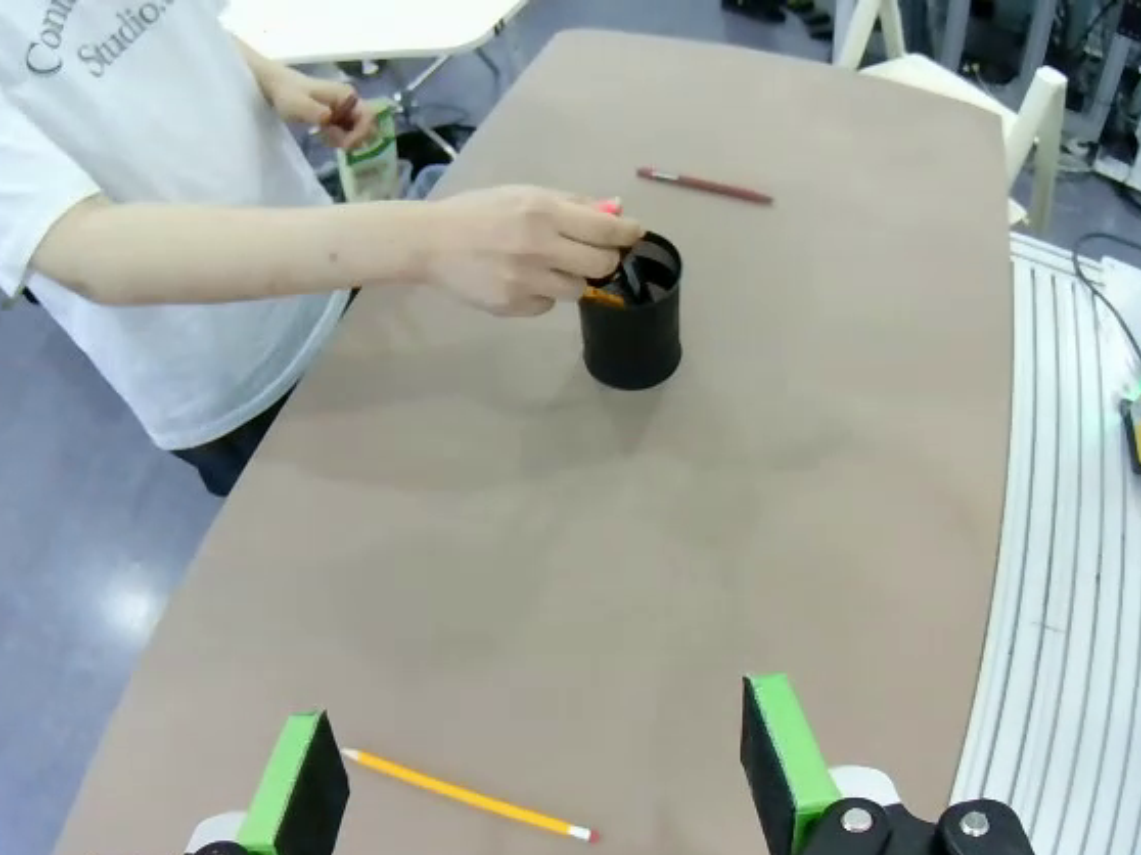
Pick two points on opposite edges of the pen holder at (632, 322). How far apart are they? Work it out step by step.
Actual span ≈ 7.3 cm
Edges: (579, 310), (677, 312)
Span in pixels = √((677 − 579)² + (312 − 310)²) = 98 px
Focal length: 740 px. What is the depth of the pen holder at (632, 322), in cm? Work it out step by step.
Depth = focal length × actual span ÷ span in pixels = 740 × 7.3 ÷ 98 = 55.1 cm
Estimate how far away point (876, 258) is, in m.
0.62
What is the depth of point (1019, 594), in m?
0.59
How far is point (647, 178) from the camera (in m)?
0.71
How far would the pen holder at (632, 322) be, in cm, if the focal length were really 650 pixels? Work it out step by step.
Depth = focal length × actual span ÷ span in pixels = 650 × 7.3 ÷ 98 = 48.4 cm
